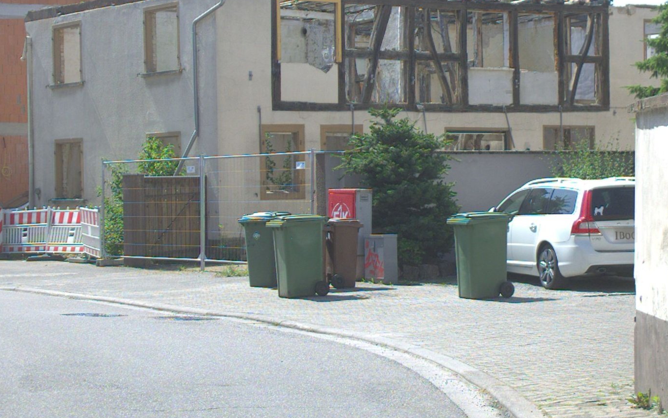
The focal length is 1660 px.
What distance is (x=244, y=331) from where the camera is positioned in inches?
695

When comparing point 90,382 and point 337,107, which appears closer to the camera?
point 90,382

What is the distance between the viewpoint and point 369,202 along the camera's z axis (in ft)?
80.9

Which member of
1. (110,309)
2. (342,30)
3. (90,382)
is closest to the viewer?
(90,382)

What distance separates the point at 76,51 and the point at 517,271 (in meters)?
18.7

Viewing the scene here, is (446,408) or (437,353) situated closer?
(446,408)

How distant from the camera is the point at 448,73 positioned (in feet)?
127

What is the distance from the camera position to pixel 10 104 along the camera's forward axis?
4223 centimetres

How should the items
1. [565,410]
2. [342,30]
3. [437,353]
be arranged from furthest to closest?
[342,30], [437,353], [565,410]

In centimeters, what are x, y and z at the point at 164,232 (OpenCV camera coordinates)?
(-321, 45, 3146)

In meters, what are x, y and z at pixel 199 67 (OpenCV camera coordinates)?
(-2.63, -2.75, 32.67)

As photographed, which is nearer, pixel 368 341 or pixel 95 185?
pixel 368 341

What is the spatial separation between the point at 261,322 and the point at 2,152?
2455 cm

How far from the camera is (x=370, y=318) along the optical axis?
62.6ft

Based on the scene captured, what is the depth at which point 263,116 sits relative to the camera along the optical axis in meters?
32.2

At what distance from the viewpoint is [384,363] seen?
14.2 meters

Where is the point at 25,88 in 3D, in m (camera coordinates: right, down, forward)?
(-7.86, -3.05, 42.36)

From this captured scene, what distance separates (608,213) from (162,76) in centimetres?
1436

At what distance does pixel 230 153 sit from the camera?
3190 centimetres

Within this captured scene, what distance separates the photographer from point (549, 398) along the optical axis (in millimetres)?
11757

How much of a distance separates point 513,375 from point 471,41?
22.6 metres

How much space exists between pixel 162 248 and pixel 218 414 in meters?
20.5

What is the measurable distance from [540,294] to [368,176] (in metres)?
5.26
